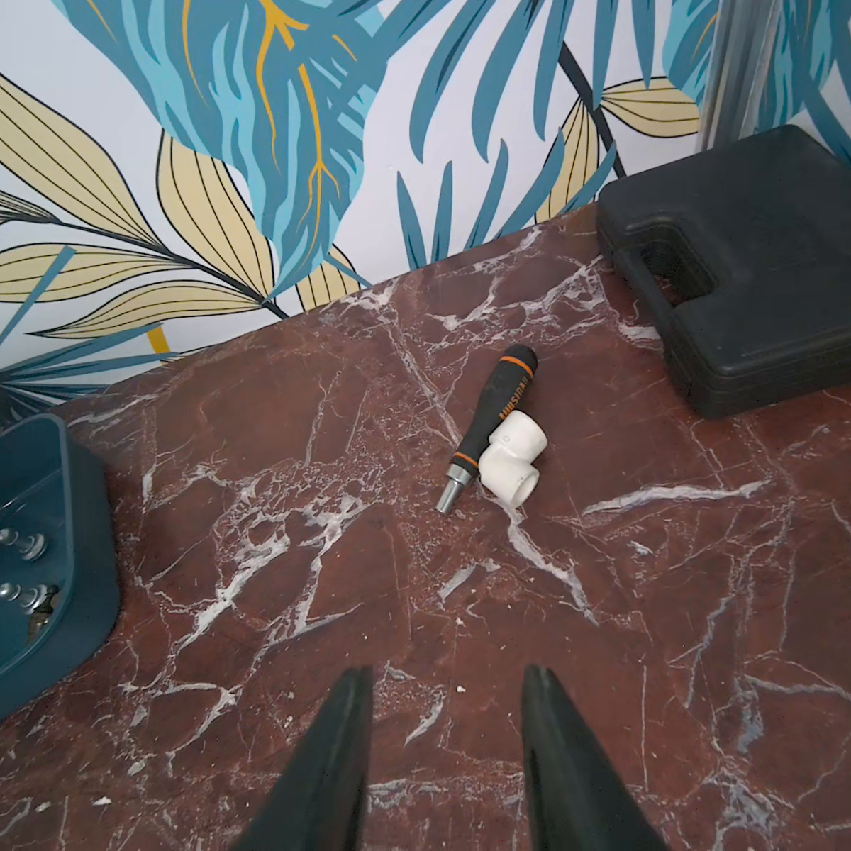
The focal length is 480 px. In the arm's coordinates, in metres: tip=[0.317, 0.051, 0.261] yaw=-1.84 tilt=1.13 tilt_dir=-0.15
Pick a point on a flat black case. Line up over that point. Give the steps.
Flat black case: at (789, 271)
Spot straight below the gripper: (544, 771)
Offset right in the image ≈ 0.218 m
Offset up in the image ≈ 0.278 m
Image right, in the arm's axes = (cos(yaw), sin(yaw)) = (cos(-1.84), sin(-1.84)) = (-0.266, -0.964)
Image up, in the arm's axes = (-sin(yaw), cos(yaw)) = (0.964, -0.266)
Move = offset right × image right + offset up × image up = 0.218 × (-0.266, -0.964) + 0.278 × (0.964, -0.266) = (0.210, -0.284) m
New position = tip + move = (0.317, 0.051) + (0.210, -0.284) = (0.527, -0.233) m
Distance to move = √(0.210² + (-0.284)²) = 0.353 m
Lined up already (within 0.02 m)? 0.353 ≥ 0.02, so no
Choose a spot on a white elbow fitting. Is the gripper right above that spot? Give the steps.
White elbow fitting: at (513, 459)
Spot straight below the gripper: (544, 771)
Offset right in the image ≈ 0.002 m
Offset up in the image ≈ 0.181 m
Image right, in the arm's axes = (cos(yaw), sin(yaw)) = (cos(-1.84), sin(-1.84)) = (-0.266, -0.964)
Image up, in the arm's axes = (-sin(yaw), cos(yaw)) = (0.964, -0.266)
Move = offset right × image right + offset up × image up = 0.002 × (-0.266, -0.964) + 0.181 × (0.964, -0.266) = (0.174, -0.050) m
New position = tip + move = (0.317, 0.051) + (0.174, -0.050) = (0.491, 0.001) m
Distance to move = √(0.174² + (-0.050)²) = 0.181 m
Lined up (within 0.02 m)? 0.181 ≥ 0.02, so no
